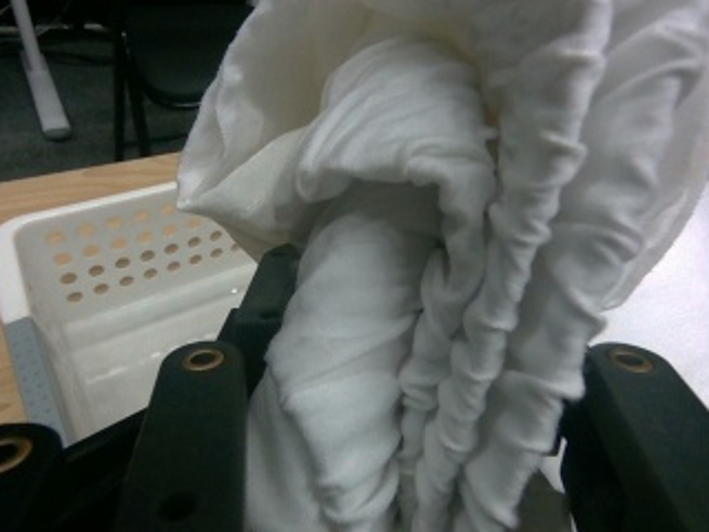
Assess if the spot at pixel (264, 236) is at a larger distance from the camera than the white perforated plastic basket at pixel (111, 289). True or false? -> false
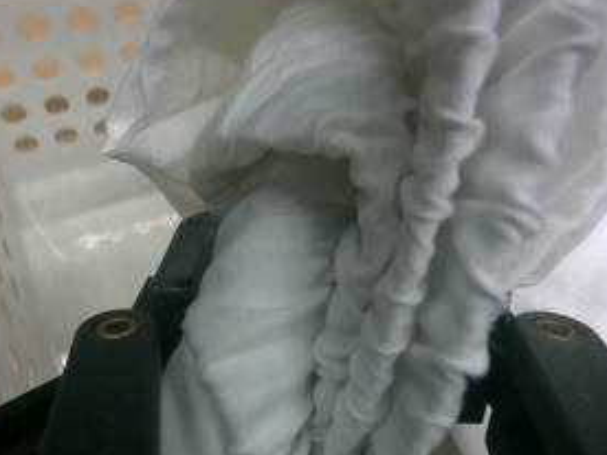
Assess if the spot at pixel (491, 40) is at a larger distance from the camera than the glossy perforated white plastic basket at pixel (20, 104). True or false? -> false
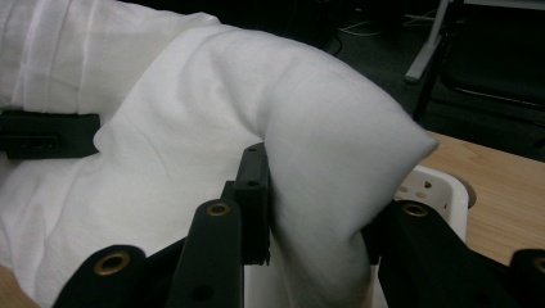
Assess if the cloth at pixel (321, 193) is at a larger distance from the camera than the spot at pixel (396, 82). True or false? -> false
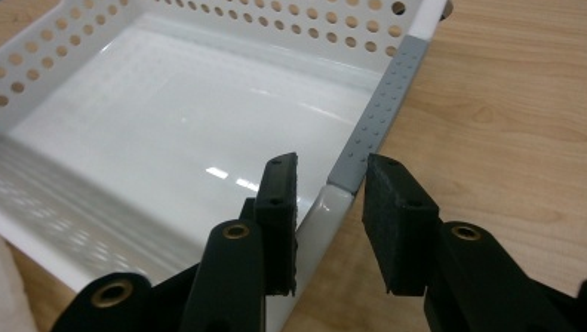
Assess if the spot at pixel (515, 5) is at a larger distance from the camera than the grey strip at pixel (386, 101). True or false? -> true
